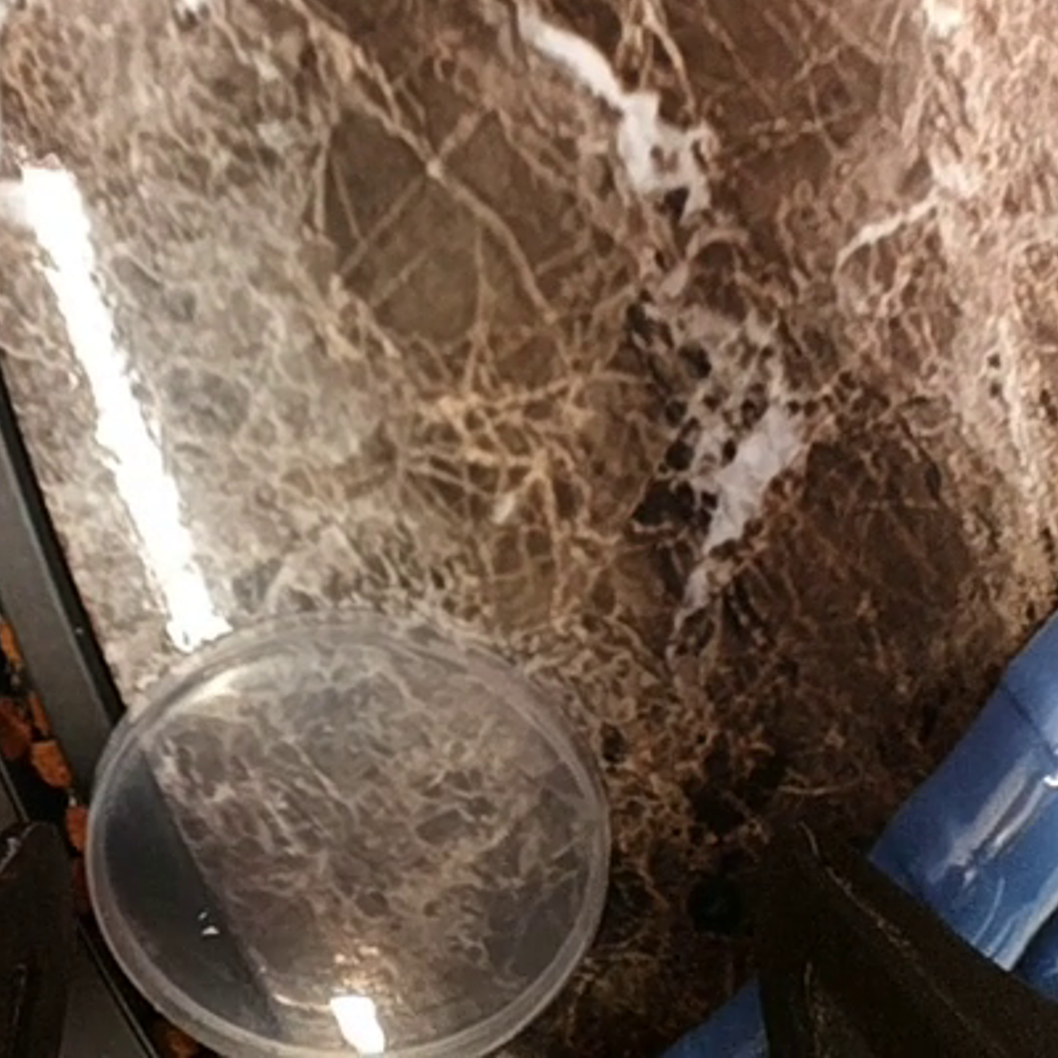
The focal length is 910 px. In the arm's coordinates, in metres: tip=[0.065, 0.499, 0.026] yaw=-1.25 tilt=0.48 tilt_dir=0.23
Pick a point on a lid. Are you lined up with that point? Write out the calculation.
Lid: at (350, 818)
Where the gripper would land: (412, 846)
Offset right in the image: about -0.008 m
Offset up in the image: about 0.004 m
Image right, in the arm's axes = (cos(yaw), sin(yaw)) = (cos(-1.25), sin(-1.25)) = (0.315, -0.949)
Image up, in the arm's axes = (-sin(yaw), cos(yaw)) = (0.949, 0.315)
Move = offset right * image right + offset up * image up = -0.008 * (0.315, -0.949) + 0.004 * (0.949, 0.315) = (0.001, 0.009) m
Target = tip + move = (0.065, 0.499) + (0.001, 0.009) = (0.066, 0.508) m
Distance to move = sqrt(0.001^2 + 0.009^2) = 0.009 m
Lined up (within 0.02 m)? 0.009 < 0.02, so yes
